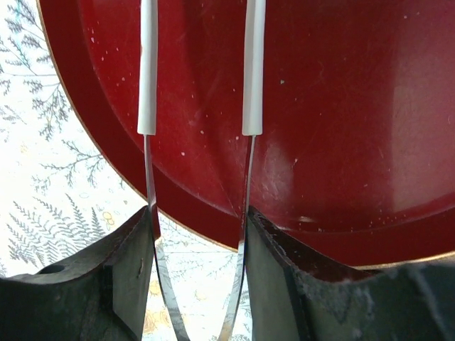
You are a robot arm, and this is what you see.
**How far is the red tray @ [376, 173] beyond where the jaws currently end, along the gripper axis in millimeters?**
about 33 millimeters

**how much do we shift the wrist sideways to center the fingers on the red tray
Measure in millimeters.**
right by 104 millimeters

